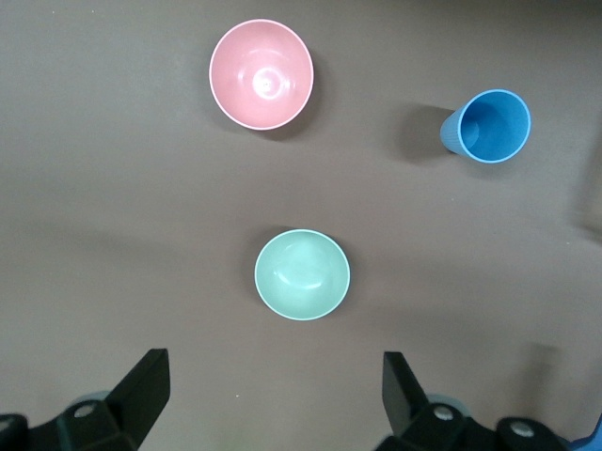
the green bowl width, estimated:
0.137 m
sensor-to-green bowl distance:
0.561 m
